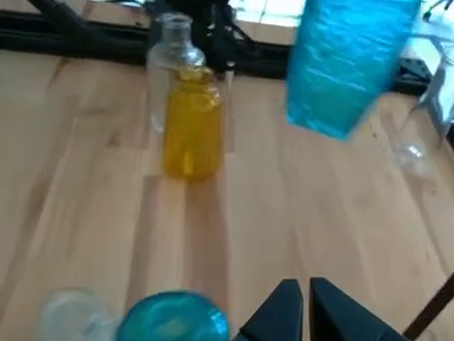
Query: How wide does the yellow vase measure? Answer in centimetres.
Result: 5.4
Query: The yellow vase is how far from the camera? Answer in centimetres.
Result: 40.3
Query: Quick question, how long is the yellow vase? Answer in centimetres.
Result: 11.3
